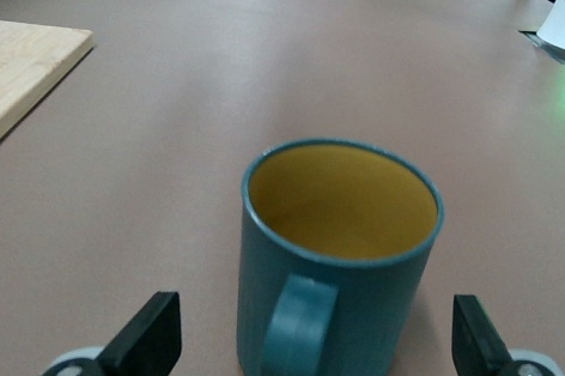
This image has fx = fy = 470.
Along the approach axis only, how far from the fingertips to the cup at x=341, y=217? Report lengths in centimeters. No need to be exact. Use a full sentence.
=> The fingertips would draw level with the cup at x=341, y=217 after a forward move of 7 centimeters.
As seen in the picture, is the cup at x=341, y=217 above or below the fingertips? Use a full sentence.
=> The cup at x=341, y=217 appears above the fingertips in the picture.
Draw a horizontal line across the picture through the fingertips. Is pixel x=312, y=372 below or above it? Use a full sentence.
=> In the picture, pixel x=312, y=372 is below the fingertips.
